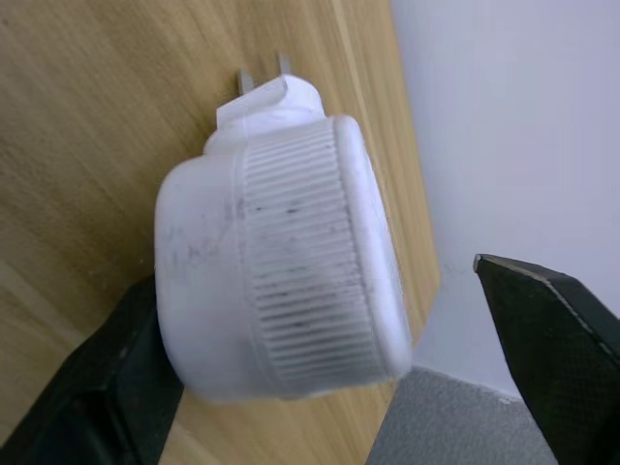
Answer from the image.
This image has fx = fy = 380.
The depth of the spot at (154, 112) is 9.5 cm.
Seen from the camera, the spot at (298, 309) lies at a depth of 6.3 cm.
The depth at the spot at (287, 210) is 6.5 cm.
The camera sees the spot at (530, 383) at a depth of 7.7 cm.
From the viewpoint of this photo, the spot at (56, 201) is 7.8 cm away.
The spot at (56, 201) and the spot at (298, 309) are 5.7 cm apart.
The depth of the spot at (388, 304) is 6.2 cm.
